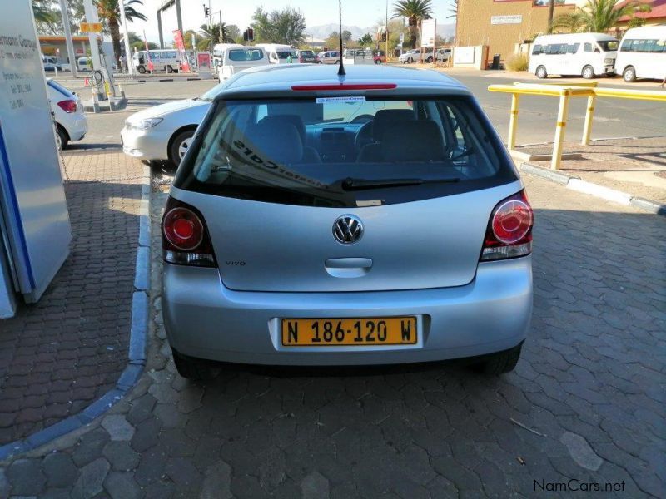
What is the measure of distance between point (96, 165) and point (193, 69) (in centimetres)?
4408

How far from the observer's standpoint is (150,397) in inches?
119

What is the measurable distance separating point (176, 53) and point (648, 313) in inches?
1934

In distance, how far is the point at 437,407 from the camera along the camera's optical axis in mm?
2916

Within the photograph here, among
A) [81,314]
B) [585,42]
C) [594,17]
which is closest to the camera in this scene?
[81,314]

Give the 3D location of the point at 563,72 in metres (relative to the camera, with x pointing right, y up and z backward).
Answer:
(13.39, 10.29, -31.98)

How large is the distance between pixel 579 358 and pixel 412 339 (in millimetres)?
1518

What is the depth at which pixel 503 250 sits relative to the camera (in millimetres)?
2541

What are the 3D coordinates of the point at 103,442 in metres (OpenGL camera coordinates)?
(-1.11, -0.94, -2.67)

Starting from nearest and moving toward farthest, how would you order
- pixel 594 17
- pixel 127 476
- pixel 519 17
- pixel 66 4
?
1. pixel 127 476
2. pixel 66 4
3. pixel 594 17
4. pixel 519 17

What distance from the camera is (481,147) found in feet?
8.80

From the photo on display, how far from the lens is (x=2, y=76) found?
366 cm

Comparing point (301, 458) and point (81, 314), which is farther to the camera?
point (81, 314)

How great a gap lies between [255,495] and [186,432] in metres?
0.58

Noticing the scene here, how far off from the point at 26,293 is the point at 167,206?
2074 millimetres

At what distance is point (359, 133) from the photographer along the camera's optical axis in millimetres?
3258

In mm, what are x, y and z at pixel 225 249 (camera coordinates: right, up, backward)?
(-481, -2, -2453)

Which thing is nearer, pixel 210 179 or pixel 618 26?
pixel 210 179

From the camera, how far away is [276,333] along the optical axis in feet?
7.98

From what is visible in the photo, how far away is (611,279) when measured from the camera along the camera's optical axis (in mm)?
4543

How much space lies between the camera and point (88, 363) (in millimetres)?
3367

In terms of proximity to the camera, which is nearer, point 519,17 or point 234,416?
point 234,416

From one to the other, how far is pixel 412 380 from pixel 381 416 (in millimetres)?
388
